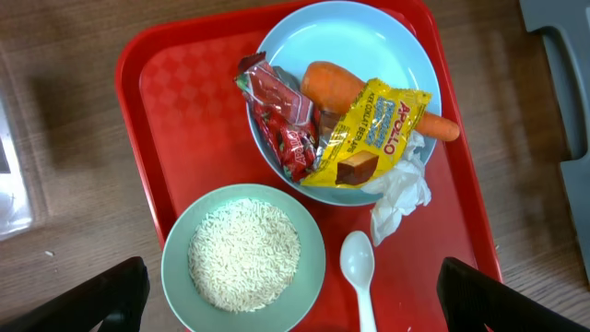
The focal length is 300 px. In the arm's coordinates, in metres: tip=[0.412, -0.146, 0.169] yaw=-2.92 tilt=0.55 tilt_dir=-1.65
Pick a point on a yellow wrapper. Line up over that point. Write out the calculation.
Yellow wrapper: at (371, 132)
Going straight down, the gripper lands at: (258, 217)
Offset right in the image ≈ 0.071 m
Offset up in the image ≈ 0.065 m
Image right, in the arm's axes = (cos(yaw), sin(yaw)) = (cos(-2.92), sin(-2.92)) = (-0.976, -0.220)
Image up, in the arm's axes = (-sin(yaw), cos(yaw)) = (0.220, -0.976)
Move = offset right × image right + offset up × image up = 0.071 × (-0.976, -0.220) + 0.065 × (0.220, -0.976) = (-0.055, -0.079) m
Goal = tip + move = (0.412, -0.146) + (-0.055, -0.079) = (0.357, -0.225) m
Length of the move = √((-0.055)² + (-0.079)²) = 0.096 m
Lined up to begin with (within 0.02 m)? 0.096 ≥ 0.02, so no
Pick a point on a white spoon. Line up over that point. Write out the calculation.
White spoon: at (357, 258)
Going straight down, the gripper lands at: (258, 217)
Offset right in the image ≈ 0.089 m
Offset up in the image ≈ -0.037 m
Image right, in the arm's axes = (cos(yaw), sin(yaw)) = (cos(-2.92), sin(-2.92)) = (-0.976, -0.220)
Image up, in the arm's axes = (-sin(yaw), cos(yaw)) = (0.220, -0.976)
Move = offset right × image right + offset up × image up = 0.089 × (-0.976, -0.220) + (-0.037) × (0.220, -0.976) = (-0.095, 0.017) m
Goal = tip + move = (0.412, -0.146) + (-0.095, 0.017) = (0.317, -0.129) m
Length of the move = √((-0.095)² + 0.017²) = 0.097 m
Lined up to begin with (within 0.02 m)? 0.097 ≥ 0.02, so no
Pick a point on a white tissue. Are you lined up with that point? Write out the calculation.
White tissue: at (402, 185)
Going straight down, the gripper lands at: (258, 217)
Offset right in the image ≈ 0.108 m
Offset up in the image ≈ 0.029 m
Image right, in the arm's axes = (cos(yaw), sin(yaw)) = (cos(-2.92), sin(-2.92)) = (-0.976, -0.220)
Image up, in the arm's axes = (-sin(yaw), cos(yaw)) = (0.220, -0.976)
Move = offset right × image right + offset up × image up = 0.108 × (-0.976, -0.220) + 0.029 × (0.220, -0.976) = (-0.099, -0.052) m
Goal = tip + move = (0.412, -0.146) + (-0.099, -0.052) = (0.313, -0.198) m
Length of the move = √((-0.099)² + (-0.052)²) = 0.112 m
Lined up (within 0.02 m)? 0.112 ≥ 0.02, so no
